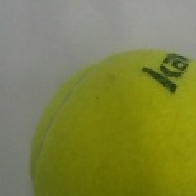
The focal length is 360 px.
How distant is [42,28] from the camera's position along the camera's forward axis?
0.475ft

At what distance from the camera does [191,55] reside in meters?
0.14

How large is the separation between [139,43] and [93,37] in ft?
0.06

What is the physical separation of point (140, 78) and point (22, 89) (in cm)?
7.0

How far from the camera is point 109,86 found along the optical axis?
84 mm

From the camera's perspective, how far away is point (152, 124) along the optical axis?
7.6 cm

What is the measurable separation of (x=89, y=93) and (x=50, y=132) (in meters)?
0.01

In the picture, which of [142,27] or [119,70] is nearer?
[119,70]

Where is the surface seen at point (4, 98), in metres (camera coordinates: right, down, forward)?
(-0.037, 0.000, 0.141)

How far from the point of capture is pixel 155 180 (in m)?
0.07

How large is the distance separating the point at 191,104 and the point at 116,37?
0.232 feet

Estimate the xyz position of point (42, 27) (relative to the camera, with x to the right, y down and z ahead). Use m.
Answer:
(-0.022, -0.027, 0.145)

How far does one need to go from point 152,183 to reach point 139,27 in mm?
84

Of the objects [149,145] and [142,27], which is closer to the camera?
[149,145]

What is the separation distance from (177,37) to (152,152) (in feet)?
0.26

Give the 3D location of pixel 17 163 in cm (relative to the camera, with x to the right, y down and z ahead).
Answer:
(-3.1, 2.6, 13.7)

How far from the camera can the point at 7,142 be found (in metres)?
0.14

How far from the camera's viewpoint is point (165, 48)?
0.467 feet

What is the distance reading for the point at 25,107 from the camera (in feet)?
0.46

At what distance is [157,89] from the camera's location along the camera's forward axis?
3.18 inches

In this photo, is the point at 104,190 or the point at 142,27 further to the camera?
the point at 142,27
